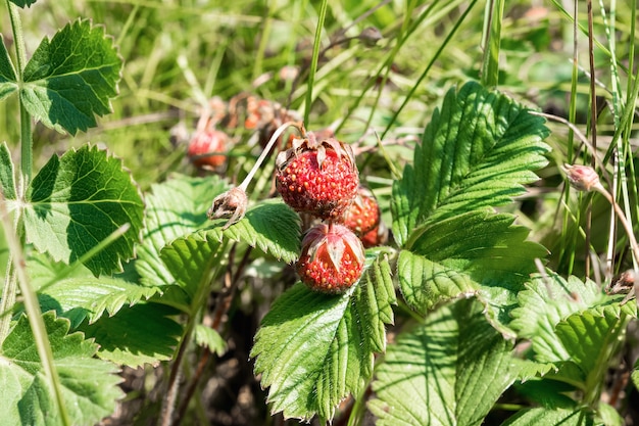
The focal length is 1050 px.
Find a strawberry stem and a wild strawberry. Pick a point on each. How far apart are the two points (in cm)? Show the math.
Strawberry stem: pixel (268, 148), depth ~ 17.2 cm
Wild strawberry: pixel (317, 177), depth ~ 16.6 cm
Gap across the image ~ 0.9 cm
Depth gap = 17.2 - 16.6 = 0.6 cm
Total distance = sqrt(gap across the image**2 + depth gap**2) = sqrt(0.9**2 + 0.6**2) = 1.1 cm
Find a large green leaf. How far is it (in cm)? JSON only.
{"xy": [323, 344], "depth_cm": 16.9}
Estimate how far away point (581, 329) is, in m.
0.169
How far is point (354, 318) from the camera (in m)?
0.172
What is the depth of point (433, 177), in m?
0.189
